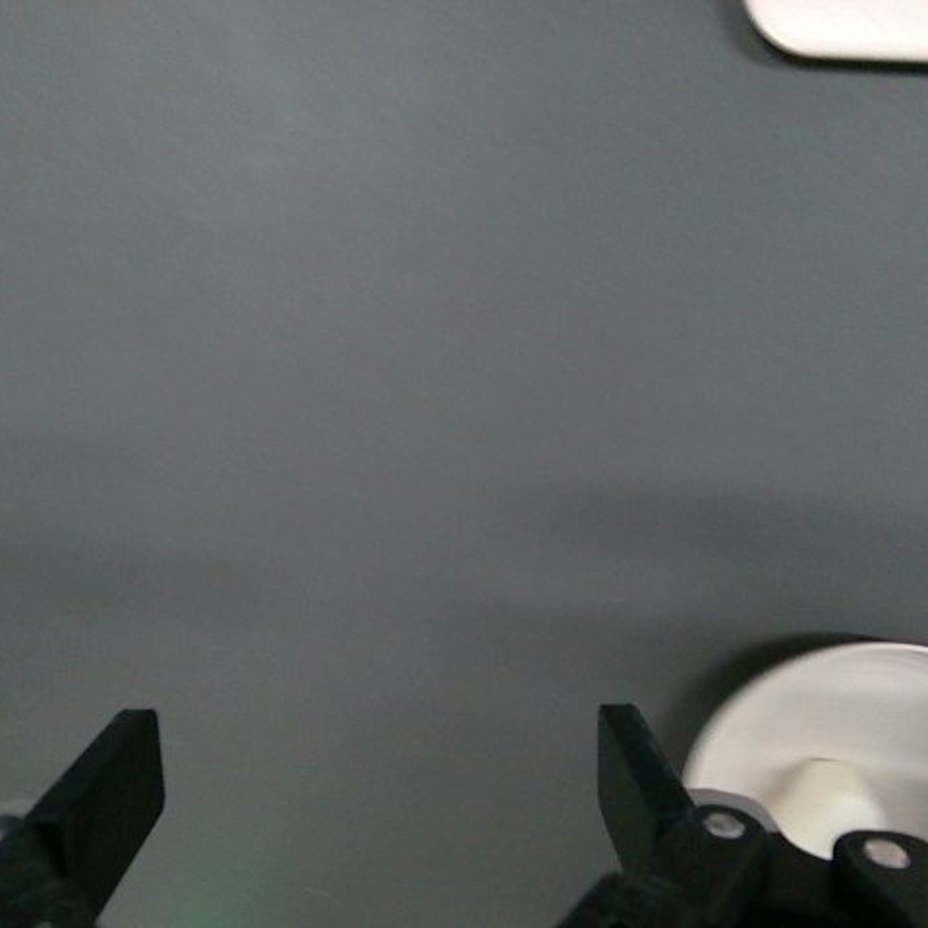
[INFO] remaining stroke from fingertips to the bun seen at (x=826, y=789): 244mm
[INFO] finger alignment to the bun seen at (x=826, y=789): 234mm to the right, 139mm down
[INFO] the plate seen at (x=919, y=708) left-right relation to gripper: right
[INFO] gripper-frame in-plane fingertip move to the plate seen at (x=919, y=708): 283mm to the right, 91mm down
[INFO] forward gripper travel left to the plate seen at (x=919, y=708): 244mm
